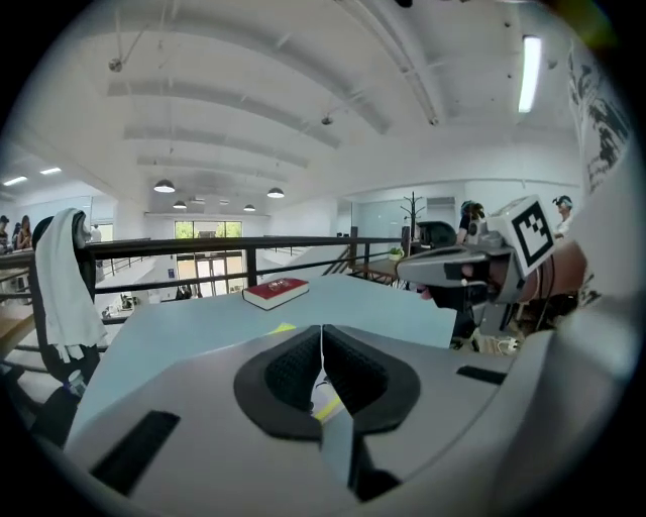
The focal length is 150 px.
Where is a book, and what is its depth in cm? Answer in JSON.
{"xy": [270, 295], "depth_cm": 56.9}
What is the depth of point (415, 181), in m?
2.854
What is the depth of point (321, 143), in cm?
380.5
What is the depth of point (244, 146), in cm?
347.1
